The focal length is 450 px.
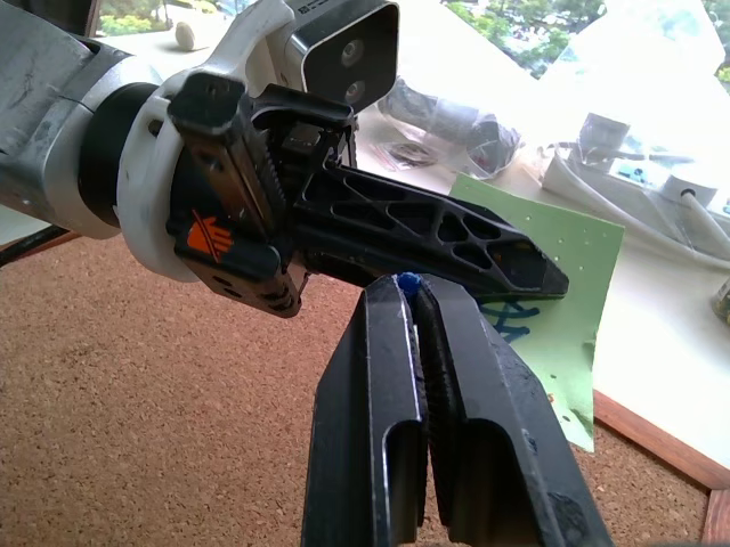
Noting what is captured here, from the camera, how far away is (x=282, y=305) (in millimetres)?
136

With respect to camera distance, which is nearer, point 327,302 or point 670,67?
point 327,302

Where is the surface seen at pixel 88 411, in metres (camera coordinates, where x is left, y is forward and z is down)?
(0.121, 0.198, 0.062)

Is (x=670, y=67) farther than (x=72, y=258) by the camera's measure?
Yes

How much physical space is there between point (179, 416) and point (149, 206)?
0.412ft

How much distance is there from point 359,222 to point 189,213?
44mm

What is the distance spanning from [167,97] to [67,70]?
35 mm

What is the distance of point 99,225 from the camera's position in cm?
13.7

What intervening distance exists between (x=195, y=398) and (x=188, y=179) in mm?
131

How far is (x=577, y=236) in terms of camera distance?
0.466ft

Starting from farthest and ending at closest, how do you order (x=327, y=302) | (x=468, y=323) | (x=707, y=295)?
(x=707, y=295), (x=327, y=302), (x=468, y=323)

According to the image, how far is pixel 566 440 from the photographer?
0.06 metres

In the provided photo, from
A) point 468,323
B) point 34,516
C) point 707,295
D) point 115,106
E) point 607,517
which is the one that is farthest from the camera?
point 707,295

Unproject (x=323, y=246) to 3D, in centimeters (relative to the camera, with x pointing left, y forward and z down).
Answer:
(1.0, 12.1, -0.7)

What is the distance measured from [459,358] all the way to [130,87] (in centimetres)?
11.9

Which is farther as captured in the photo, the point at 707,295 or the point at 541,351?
the point at 707,295

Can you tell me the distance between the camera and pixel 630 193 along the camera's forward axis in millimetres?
380

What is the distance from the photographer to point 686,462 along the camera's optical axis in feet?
0.68

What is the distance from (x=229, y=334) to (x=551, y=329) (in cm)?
17.0

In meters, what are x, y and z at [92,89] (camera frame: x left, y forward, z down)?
(0.072, 0.120, -0.050)

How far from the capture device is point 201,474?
183mm

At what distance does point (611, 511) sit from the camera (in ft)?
0.62

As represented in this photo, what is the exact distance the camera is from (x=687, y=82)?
0.34m
